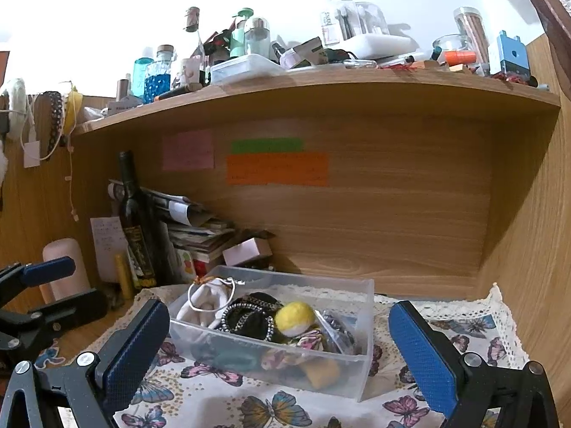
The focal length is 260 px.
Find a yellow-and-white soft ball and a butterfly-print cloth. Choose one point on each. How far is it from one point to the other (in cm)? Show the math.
Yellow-and-white soft ball: pixel (295, 318), depth: about 28.9 cm
Butterfly-print cloth: pixel (268, 426), depth: about 21.8 cm
Gap across the image: about 10.7 cm
Depth gap = 28.9 - 21.8 = 7.1 cm
Distance = sqrt(gap across the image^2 + depth gap^2) = sqrt(10.7^2 + 7.1^2) = 12.8 cm
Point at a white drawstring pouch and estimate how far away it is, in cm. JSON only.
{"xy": [206, 302], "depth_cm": 33.3}
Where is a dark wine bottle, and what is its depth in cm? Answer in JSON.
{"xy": [135, 221], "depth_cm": 40.4}
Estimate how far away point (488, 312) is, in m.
0.312
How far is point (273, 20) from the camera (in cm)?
40.4
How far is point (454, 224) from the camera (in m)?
0.407
